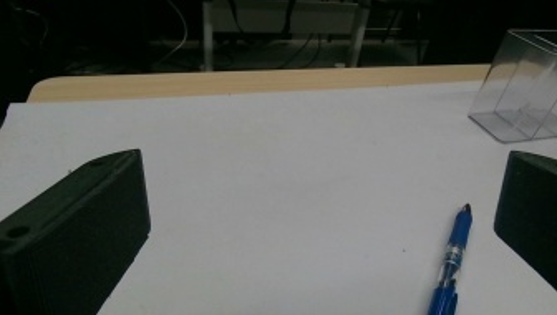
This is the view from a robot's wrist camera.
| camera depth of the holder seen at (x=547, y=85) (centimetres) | 32.6 |
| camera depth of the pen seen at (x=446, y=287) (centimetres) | 21.3 |
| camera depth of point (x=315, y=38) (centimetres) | 220.6 |
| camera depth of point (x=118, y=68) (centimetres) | 171.6 |
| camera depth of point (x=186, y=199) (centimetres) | 26.4 |
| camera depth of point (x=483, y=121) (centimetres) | 39.2 |
